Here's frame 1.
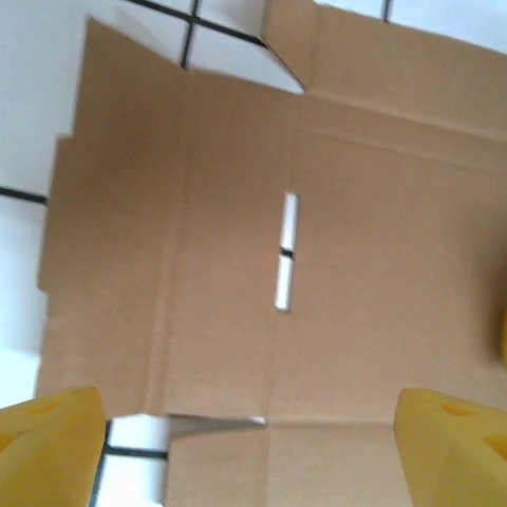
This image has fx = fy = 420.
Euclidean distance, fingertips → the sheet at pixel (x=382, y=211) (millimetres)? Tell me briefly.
Something like 155 millimetres.
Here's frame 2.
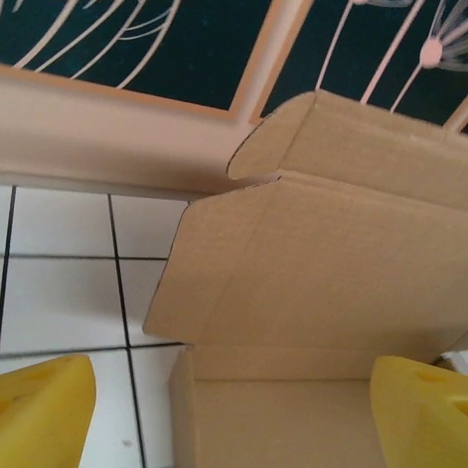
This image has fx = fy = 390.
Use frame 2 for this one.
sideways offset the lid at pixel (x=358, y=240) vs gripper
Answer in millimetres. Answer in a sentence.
That's 82 millimetres right.
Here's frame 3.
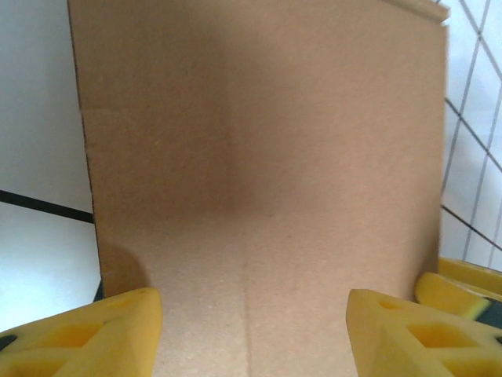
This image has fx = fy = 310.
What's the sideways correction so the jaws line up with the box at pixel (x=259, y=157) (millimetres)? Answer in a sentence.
I'd say 2 millimetres right.
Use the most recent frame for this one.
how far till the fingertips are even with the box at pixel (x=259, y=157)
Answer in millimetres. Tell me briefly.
Estimated 51 millimetres.
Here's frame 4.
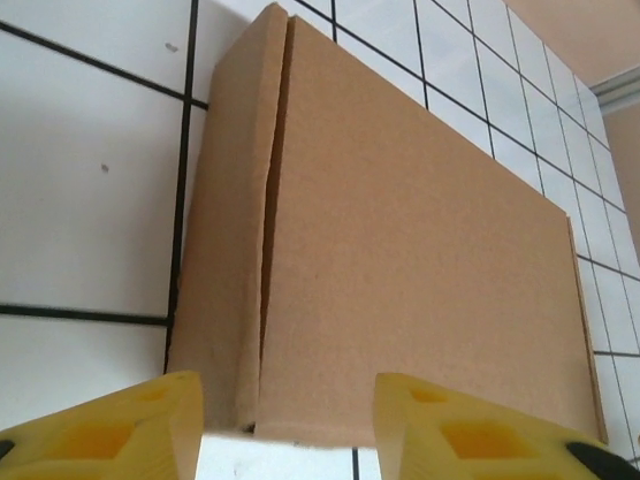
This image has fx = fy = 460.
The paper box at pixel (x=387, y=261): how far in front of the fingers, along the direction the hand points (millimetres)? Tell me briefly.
94 millimetres forward.
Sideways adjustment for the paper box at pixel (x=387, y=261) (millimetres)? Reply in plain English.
42 millimetres right to line up with the paper box at pixel (x=387, y=261).
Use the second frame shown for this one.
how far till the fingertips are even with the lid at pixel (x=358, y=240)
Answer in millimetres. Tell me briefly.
155 millimetres.
